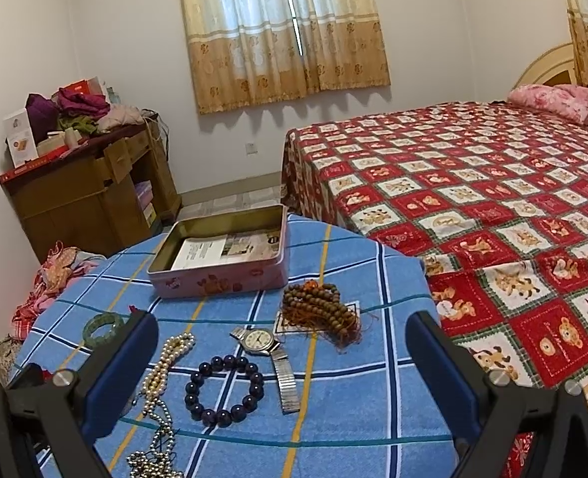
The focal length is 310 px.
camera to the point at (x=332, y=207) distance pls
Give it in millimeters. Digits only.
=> 761
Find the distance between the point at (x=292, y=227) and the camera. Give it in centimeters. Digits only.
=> 52.3
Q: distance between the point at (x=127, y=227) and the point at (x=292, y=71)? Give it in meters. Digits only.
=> 1.574
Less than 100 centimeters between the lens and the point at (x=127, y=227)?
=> no
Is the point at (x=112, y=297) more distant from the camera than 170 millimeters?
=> yes
